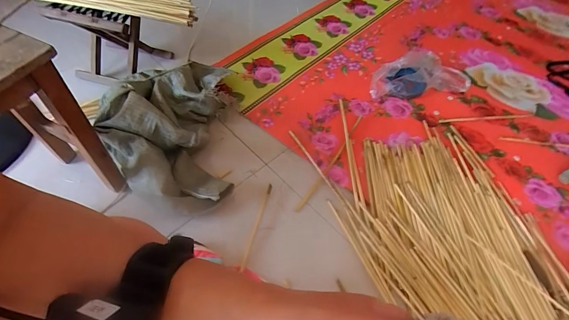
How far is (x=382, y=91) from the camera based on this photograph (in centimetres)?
109.6

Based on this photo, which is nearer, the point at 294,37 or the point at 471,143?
the point at 471,143

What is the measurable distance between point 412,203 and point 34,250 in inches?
32.96

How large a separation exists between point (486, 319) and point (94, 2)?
135.3cm

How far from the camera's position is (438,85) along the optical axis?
3.782 feet

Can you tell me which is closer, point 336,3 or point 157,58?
point 157,58

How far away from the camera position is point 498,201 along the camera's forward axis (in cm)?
87.4

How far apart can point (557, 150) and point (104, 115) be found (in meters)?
1.446

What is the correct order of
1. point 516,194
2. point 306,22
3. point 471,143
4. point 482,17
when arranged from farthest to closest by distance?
point 482,17
point 306,22
point 471,143
point 516,194

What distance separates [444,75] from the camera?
44.78 inches

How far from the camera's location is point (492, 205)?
2.822ft

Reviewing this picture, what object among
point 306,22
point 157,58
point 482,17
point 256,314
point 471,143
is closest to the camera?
point 256,314

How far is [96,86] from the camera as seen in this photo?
1.055 m

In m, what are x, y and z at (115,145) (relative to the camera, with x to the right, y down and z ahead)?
(-0.476, -0.041, 0.827)

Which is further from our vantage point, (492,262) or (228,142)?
(228,142)

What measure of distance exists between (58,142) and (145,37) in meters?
0.911

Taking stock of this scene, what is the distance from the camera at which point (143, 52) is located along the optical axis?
1.170 m

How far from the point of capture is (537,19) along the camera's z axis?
151.3cm

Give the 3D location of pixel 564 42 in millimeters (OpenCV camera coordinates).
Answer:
(1281, -536, 1381)

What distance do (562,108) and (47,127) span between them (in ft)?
5.602

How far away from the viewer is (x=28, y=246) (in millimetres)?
209

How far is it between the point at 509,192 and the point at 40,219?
1.109 m

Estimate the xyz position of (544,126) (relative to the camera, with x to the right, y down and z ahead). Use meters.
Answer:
(0.931, -0.122, 1.080)
